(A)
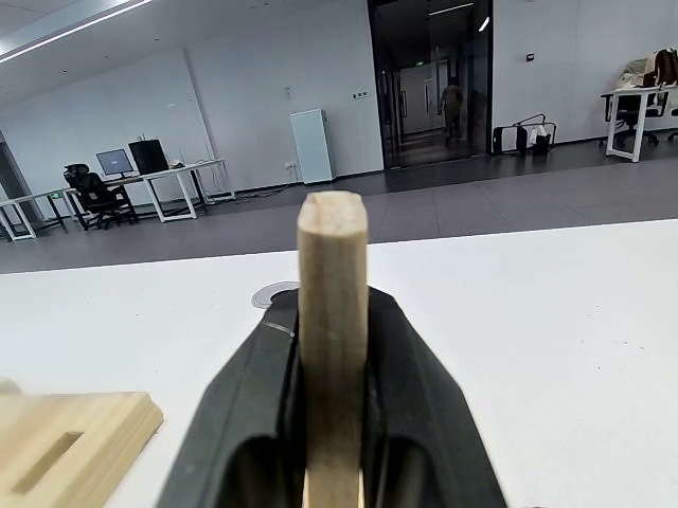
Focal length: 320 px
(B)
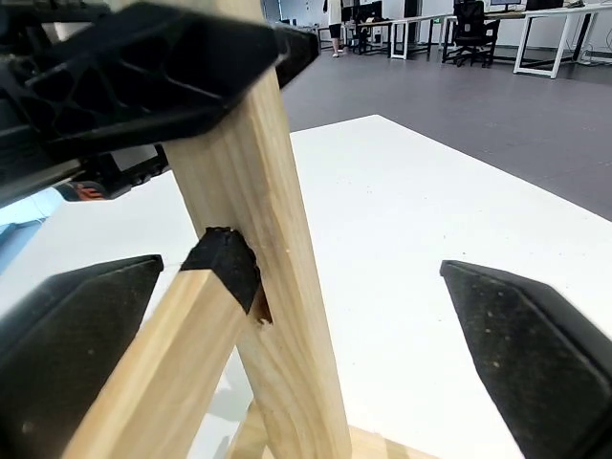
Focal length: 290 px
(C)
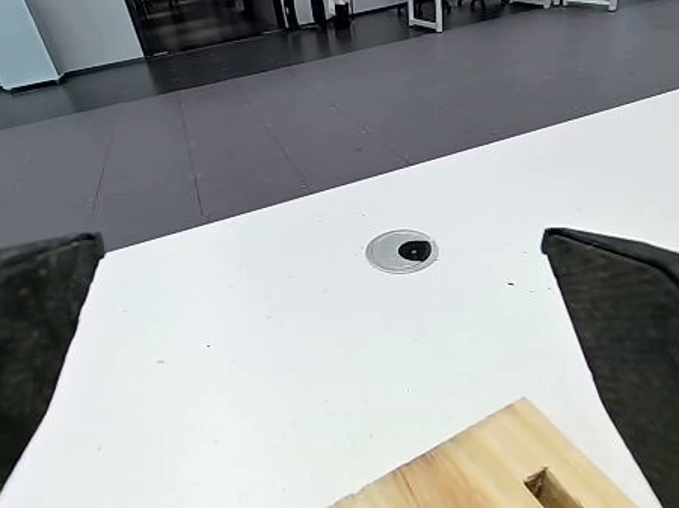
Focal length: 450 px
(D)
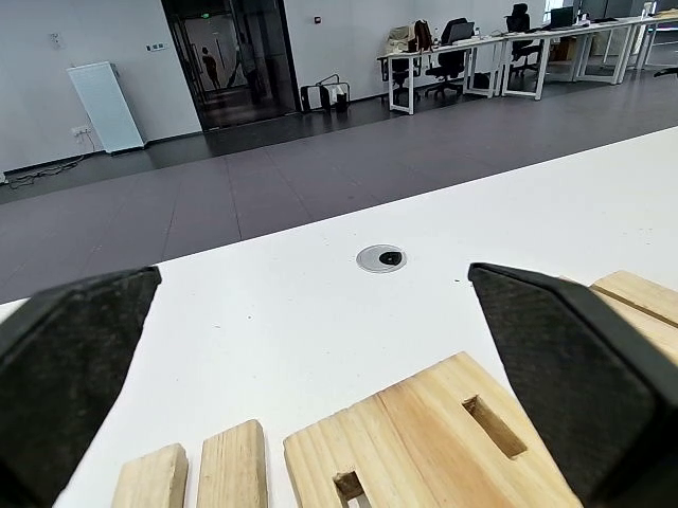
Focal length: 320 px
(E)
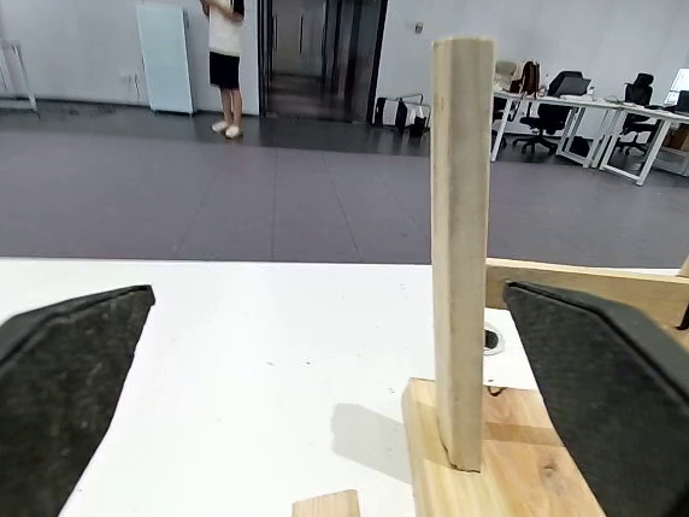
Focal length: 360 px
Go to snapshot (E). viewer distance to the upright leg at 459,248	16.7 centimeters.
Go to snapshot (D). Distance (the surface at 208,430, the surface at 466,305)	25.3 centimeters.
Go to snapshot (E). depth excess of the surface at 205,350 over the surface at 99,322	23.1 centimeters.
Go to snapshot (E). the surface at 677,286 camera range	18.8 centimeters.
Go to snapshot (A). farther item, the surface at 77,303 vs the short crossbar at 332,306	The surface at 77,303.
